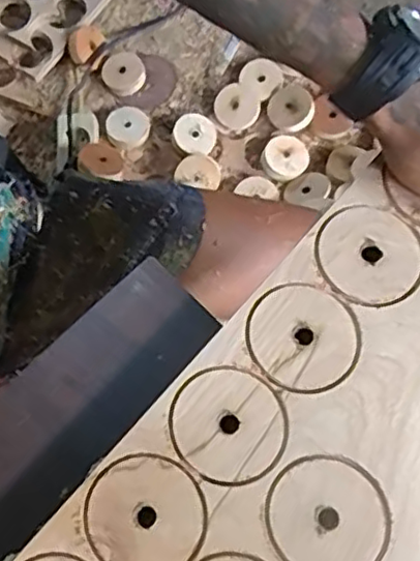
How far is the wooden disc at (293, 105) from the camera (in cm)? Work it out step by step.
Edge pixels: (290, 83), (290, 133)
Real span ≈ 7.0 cm
Apparent span = 133 − 83 = 50 px
Focal length ≈ 650 px
Depth = focal length × real span ÷ apparent span = 650 × 7.0 ÷ 50 = 91.0 cm
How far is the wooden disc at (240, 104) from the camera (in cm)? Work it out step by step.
Edge pixels: (237, 82), (237, 132)
Real span ≈ 7.2 cm
Apparent span = 132 − 82 = 50 px
Depth = focal length × real span ÷ apparent span = 650 × 7.2 ÷ 50 = 93.6 cm
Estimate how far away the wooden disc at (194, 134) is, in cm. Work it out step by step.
Edge pixels: (171, 134), (217, 134)
Real span ≈ 6.5 cm
Apparent span = 217 − 171 = 46 px
Depth = focal length × real span ÷ apparent span = 650 × 6.5 ÷ 46 = 91.8 cm
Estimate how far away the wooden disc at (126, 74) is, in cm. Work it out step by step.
Edge pixels: (100, 74), (146, 74)
Real span ≈ 6.9 cm
Apparent span = 146 − 100 = 46 px
Depth = focal length × real span ÷ apparent span = 650 × 6.9 ÷ 46 = 97.5 cm
